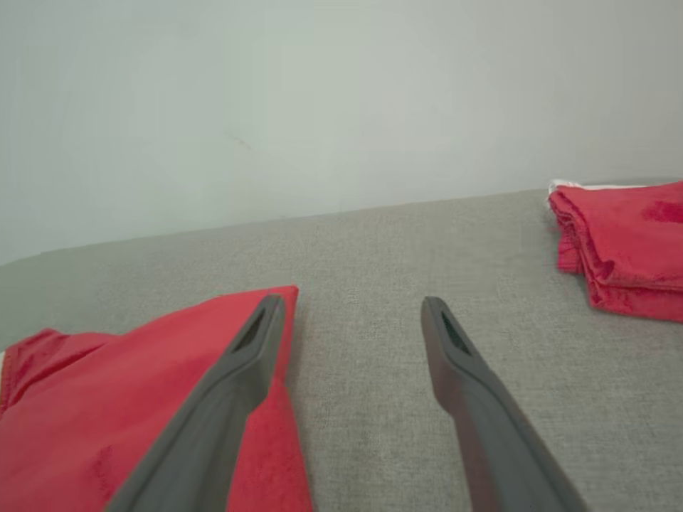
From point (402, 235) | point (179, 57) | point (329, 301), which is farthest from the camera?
point (179, 57)

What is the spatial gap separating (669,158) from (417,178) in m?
0.380

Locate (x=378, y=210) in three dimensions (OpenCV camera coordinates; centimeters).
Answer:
(4.6, -5.6, 43.2)

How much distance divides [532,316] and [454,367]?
0.177 m

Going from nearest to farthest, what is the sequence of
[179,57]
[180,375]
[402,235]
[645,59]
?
[180,375]
[402,235]
[645,59]
[179,57]

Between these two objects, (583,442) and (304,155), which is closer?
(583,442)

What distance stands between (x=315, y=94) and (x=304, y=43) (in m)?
0.067

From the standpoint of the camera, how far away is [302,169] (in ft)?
2.022

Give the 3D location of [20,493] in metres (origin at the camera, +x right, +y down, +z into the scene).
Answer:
(-0.160, 0.118, 0.164)

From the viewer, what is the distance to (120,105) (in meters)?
0.614

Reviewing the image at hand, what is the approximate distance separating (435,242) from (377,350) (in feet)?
0.454

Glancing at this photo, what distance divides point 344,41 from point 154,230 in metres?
0.508

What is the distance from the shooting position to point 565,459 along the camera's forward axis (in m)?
0.153

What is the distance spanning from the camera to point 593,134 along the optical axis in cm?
50.7

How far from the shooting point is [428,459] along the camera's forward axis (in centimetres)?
16.7

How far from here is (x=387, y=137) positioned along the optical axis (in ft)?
1.853

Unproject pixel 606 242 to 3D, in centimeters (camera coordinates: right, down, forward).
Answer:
(17.5, -0.9, 22.0)

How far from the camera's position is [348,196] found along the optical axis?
0.627m

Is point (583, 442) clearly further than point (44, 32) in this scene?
No

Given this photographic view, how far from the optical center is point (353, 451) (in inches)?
7.00

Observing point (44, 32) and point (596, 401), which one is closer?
point (596, 401)

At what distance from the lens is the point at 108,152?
0.663 metres

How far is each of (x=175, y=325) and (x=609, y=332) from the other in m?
0.284
